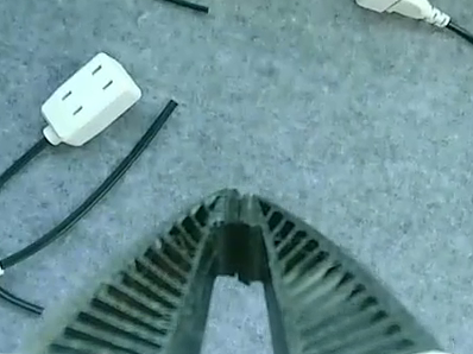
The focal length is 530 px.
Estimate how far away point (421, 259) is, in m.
0.32
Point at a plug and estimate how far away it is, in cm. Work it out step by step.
Pixel: (88, 102)
Opposite edges: (47, 137), (125, 71)
Span in the image = sqrt((125 - 47)^2 + (137 - 71)^2) = 102 px
Actual span: about 5.7 cm
Depth = focal length * actual span / span in the image = 530 * 5.7 / 102 = 29.6 cm
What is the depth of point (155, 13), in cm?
33.3
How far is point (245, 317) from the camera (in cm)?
30.5
